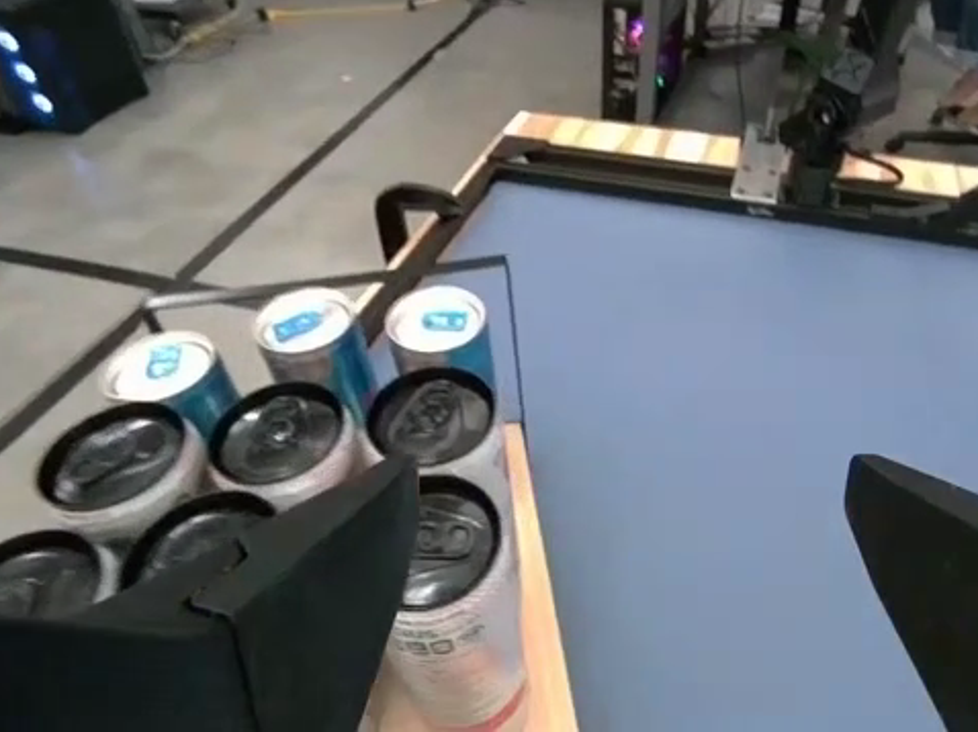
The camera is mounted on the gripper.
how much left or right till im lined up with the black-top can located at (41, 577)
No need to be exact. Answer: Left: 7 inches
How deep is the white canned beverage located at (283, 446) relative to the fingertips, in the gripper's pointing direction? No need to be exact. Answer: 6 inches
Does the direction the gripper faces take it within 2 inches of the white canned beverage located at (283, 446)? (yes/no) Answer: No
Along the line the hand is pointing, how far ahead of the fingertips does the black-top can located at (41, 577) lie? No need to be exact. Answer: 3 inches
Looking at this wrist-camera photo, should the end effector go up or down to be pointed right at the black-top can located at (41, 577)? Answer: Down
